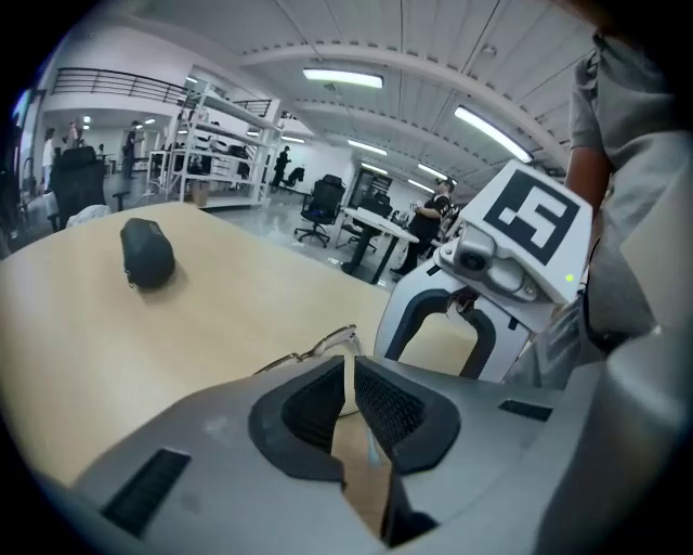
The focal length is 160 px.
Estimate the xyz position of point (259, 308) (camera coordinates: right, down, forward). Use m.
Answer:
(-0.115, 0.041, 0.190)

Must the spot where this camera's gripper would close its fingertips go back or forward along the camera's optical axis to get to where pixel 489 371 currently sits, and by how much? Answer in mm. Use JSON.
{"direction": "back", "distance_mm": 27}

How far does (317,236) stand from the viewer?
2717 millimetres

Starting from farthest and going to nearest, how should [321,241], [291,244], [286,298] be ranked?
1. [321,241]
2. [291,244]
3. [286,298]

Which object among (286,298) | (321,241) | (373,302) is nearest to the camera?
(286,298)

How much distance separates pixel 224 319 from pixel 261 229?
105.64 inches

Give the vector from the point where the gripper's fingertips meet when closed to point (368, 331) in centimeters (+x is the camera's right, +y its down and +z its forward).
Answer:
(1.9, 2.6, 11.9)

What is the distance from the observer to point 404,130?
2.724 meters

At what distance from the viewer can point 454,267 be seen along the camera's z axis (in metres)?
0.115

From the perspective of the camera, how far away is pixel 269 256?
0.298 m

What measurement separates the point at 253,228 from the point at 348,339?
2719mm

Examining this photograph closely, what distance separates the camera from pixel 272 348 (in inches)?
6.07

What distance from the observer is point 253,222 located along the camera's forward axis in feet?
8.127

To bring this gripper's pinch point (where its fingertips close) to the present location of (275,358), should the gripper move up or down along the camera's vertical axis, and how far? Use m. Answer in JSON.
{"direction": "down", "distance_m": 0.030}

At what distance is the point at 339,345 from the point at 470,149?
13.406 ft

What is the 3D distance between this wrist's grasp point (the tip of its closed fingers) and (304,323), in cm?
11.1

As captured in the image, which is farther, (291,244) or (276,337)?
(291,244)

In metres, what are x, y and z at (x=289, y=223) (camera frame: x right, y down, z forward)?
(-1.164, -1.011, 2.975)

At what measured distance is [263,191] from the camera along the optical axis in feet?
10.358

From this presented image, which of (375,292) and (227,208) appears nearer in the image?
(375,292)

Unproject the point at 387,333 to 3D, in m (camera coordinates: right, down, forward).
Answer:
(0.032, 0.050, 0.137)

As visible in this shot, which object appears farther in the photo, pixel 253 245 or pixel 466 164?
pixel 466 164

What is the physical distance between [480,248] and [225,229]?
18.12 inches

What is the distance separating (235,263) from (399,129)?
4237mm

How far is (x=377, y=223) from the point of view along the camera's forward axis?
151.6 centimetres

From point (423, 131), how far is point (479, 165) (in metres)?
1.439

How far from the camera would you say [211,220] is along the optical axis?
1.122 feet
